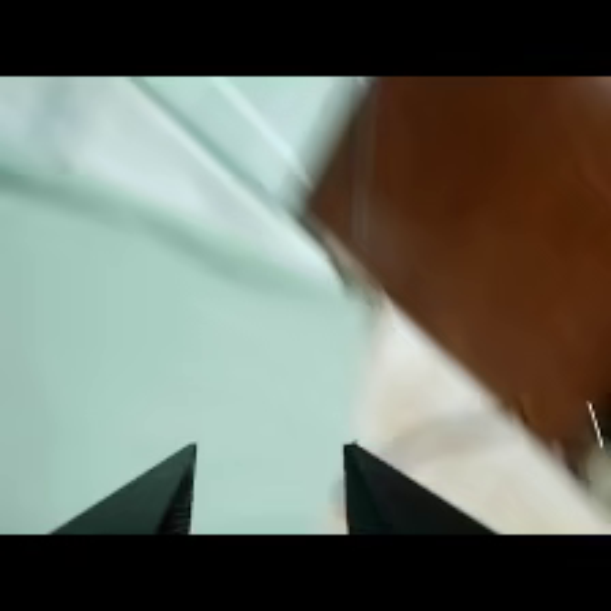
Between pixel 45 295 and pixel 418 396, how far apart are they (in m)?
0.279

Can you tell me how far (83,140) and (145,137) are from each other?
3.0 centimetres

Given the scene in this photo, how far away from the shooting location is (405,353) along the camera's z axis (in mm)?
442

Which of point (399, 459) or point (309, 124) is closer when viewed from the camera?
point (309, 124)

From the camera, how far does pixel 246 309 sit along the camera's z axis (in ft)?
1.205

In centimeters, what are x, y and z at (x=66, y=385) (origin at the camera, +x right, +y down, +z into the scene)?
(-10.5, 2.4, 33.3)

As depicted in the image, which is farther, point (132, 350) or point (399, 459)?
point (399, 459)

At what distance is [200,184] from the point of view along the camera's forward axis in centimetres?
32.5

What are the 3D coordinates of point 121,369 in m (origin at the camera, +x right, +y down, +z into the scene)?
(-0.079, 0.016, 0.343)

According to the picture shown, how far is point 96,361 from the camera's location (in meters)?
0.335

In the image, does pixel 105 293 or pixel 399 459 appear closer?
pixel 105 293

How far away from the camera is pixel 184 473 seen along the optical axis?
17.1cm

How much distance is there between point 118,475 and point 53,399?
0.066 meters

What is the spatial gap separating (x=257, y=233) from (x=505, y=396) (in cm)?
27.5

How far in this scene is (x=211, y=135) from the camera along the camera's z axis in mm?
319

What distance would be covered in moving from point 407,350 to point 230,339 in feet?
0.465

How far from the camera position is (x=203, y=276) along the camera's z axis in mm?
346

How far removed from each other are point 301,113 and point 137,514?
26.0cm

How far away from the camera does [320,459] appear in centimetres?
44.1

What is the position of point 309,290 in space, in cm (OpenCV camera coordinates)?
(2.7, -3.0, 38.4)

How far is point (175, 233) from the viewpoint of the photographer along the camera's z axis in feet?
1.079
